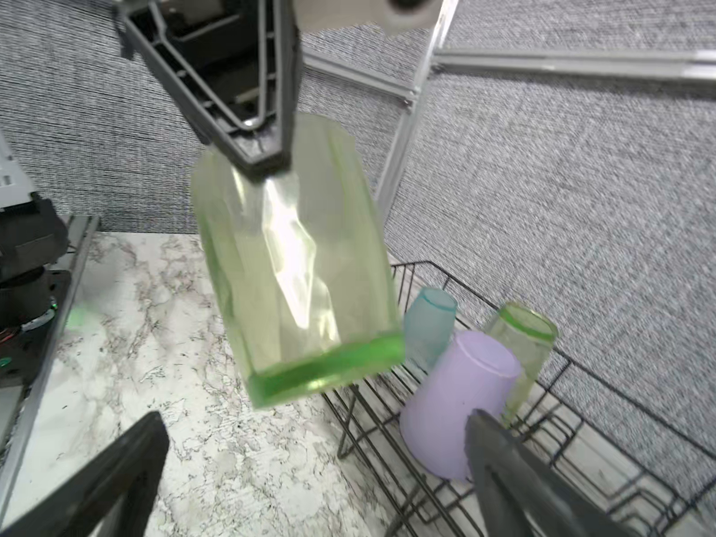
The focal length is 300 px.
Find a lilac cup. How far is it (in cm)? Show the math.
Pixel: (471, 379)
Opposite edges: (423, 465), (491, 337)
Size in the image = √((491 - 423)² + (465 - 337)²) = 145 px
True size ≈ 14.4 cm
Depth = focal length · true size / size in the image = 300 · 14.4 / 145 = 29.8 cm
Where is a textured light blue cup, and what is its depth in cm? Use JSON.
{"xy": [429, 317], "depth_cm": 42.6}
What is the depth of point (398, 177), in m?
0.904
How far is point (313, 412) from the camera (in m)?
0.372
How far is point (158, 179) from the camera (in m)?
0.665
